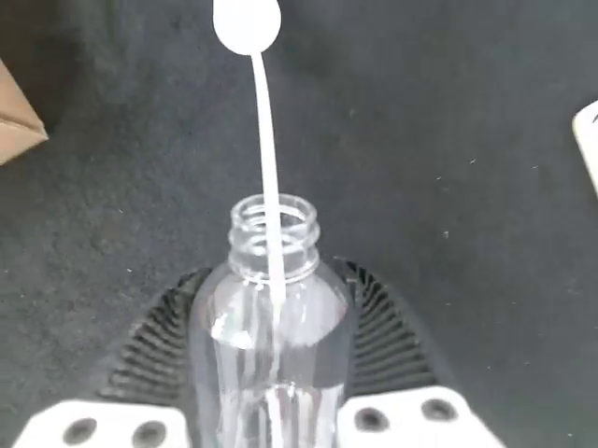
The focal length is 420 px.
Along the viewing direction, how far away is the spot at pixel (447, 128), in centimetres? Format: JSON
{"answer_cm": 20.0}
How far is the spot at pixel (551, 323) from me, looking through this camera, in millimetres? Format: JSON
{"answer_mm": 215}
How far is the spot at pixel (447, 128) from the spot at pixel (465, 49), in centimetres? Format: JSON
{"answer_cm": 3.6}
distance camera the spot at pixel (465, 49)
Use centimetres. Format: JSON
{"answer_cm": 19.6}
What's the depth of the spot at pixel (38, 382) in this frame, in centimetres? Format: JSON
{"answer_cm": 19.2}
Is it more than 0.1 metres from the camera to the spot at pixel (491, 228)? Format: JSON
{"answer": true}
